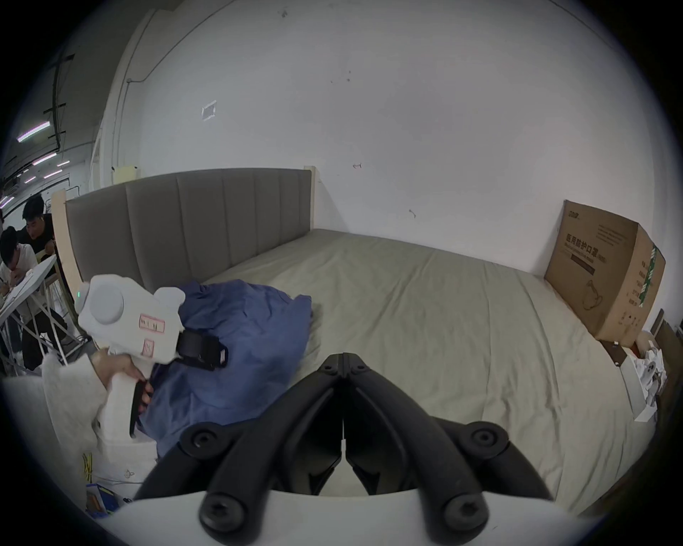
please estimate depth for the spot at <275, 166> The spot at <275, 166> sits about 118.1 cm away.
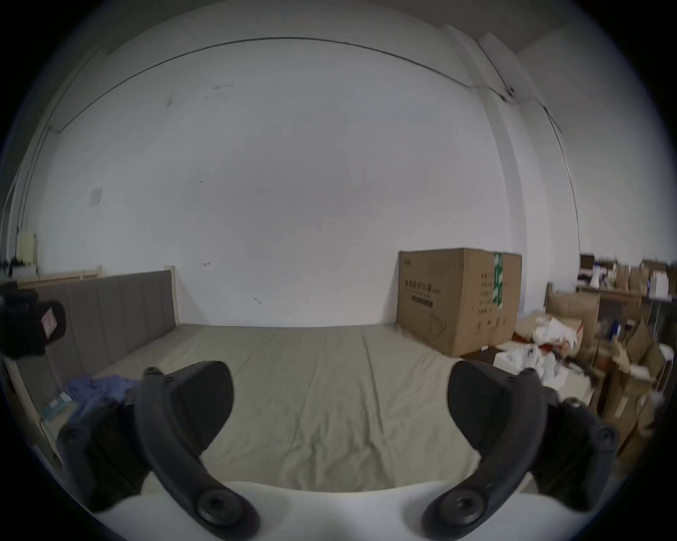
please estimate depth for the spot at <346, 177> The spot at <346, 177> sits about 121.8 cm away.
